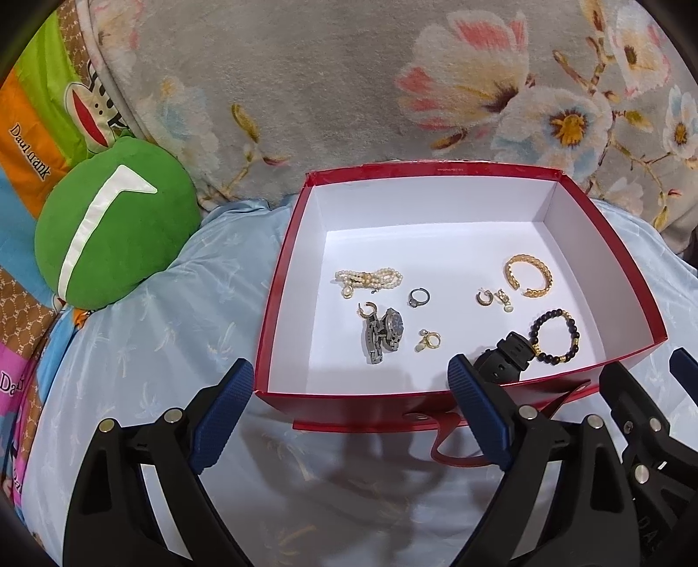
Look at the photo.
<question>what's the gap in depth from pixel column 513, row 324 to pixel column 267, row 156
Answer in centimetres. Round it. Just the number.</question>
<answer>14</answer>
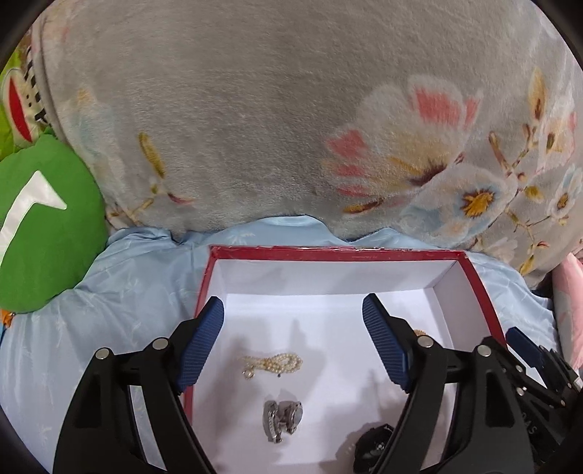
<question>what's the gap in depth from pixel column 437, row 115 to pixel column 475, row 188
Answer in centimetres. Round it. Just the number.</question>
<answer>7</answer>
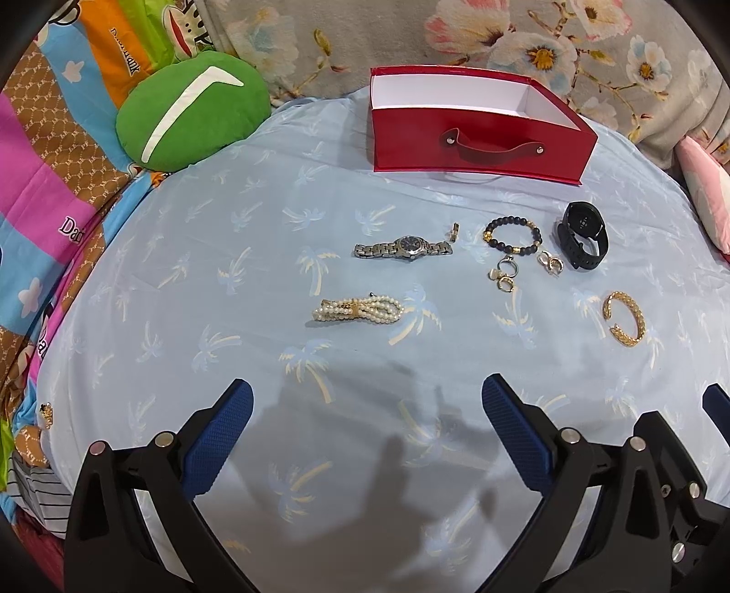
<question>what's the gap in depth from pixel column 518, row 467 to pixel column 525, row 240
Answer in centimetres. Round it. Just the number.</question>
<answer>19</answer>
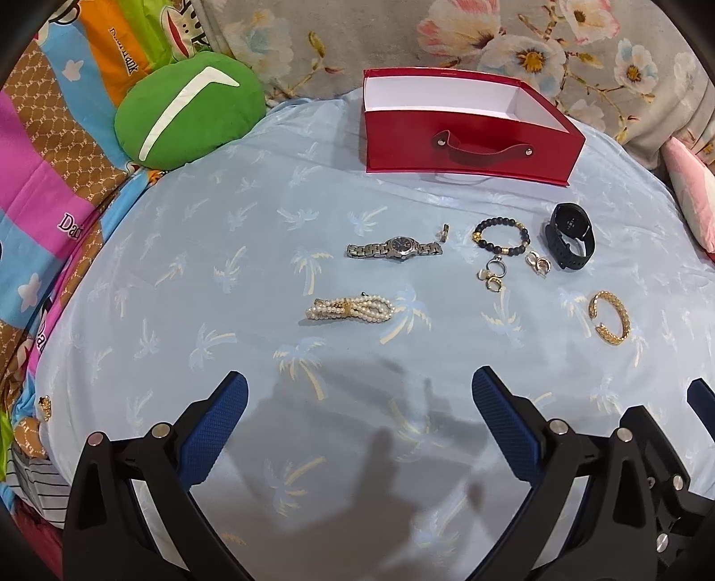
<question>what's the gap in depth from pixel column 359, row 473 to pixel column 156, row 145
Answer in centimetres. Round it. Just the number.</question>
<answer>24</answer>
